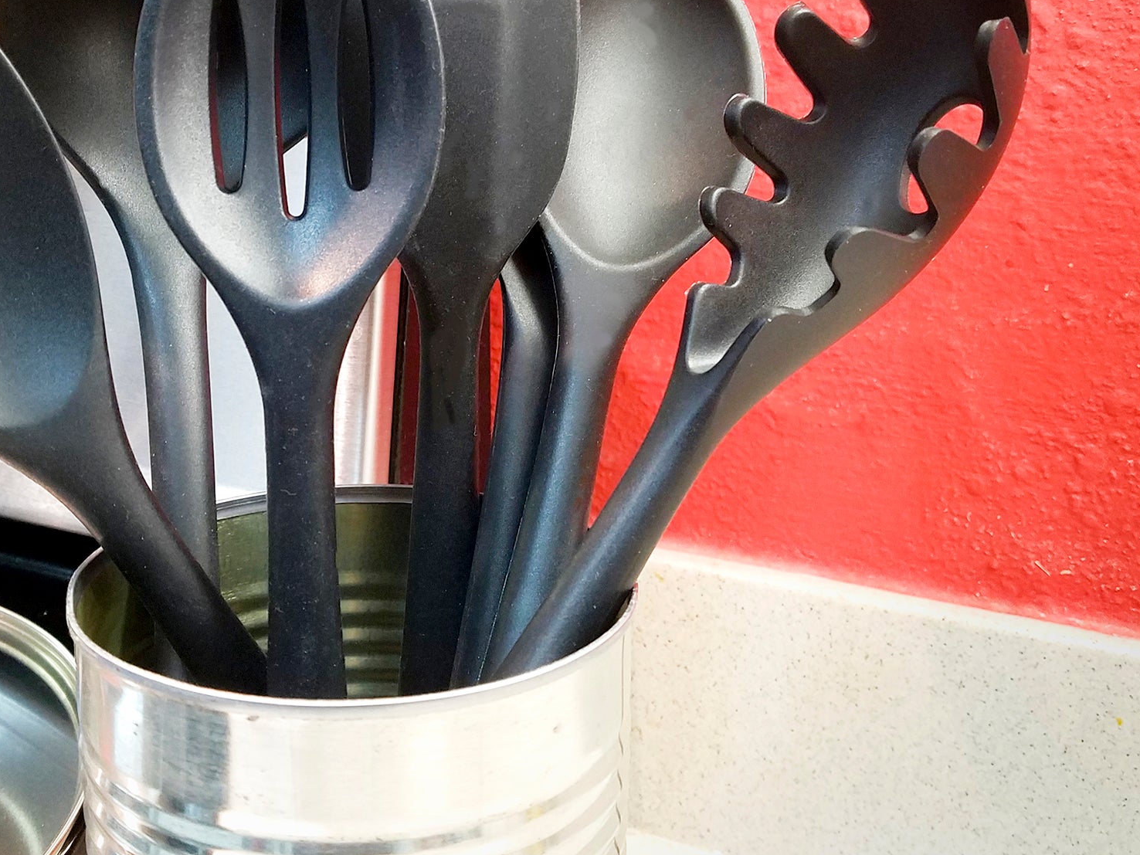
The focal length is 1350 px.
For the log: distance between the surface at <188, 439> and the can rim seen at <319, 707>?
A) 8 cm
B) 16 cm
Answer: B
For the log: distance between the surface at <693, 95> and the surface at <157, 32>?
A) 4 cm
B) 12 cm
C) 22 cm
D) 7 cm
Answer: C
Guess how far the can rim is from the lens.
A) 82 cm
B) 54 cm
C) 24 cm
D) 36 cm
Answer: D
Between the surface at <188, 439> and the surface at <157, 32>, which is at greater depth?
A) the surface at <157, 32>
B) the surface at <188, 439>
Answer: B
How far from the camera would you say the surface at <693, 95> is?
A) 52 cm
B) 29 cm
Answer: A
